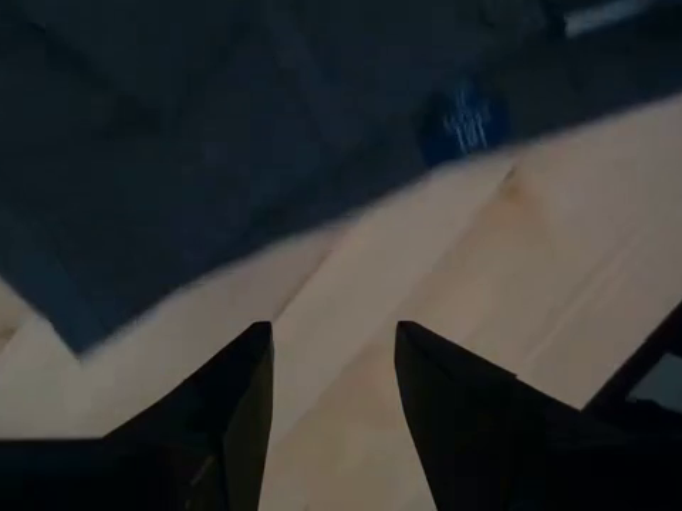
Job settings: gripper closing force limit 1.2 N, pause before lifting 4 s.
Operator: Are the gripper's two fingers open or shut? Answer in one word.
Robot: Open
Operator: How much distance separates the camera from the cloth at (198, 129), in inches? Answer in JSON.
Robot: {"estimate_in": 7.1}
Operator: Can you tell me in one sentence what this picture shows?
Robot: A dim view of a dark piece of fabric with a blue patch near its edge, lying on a pale wooden surface, with two black gripper fingers in the foreground.
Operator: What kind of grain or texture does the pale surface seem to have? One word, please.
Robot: Wood
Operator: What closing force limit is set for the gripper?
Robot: 1.2 N
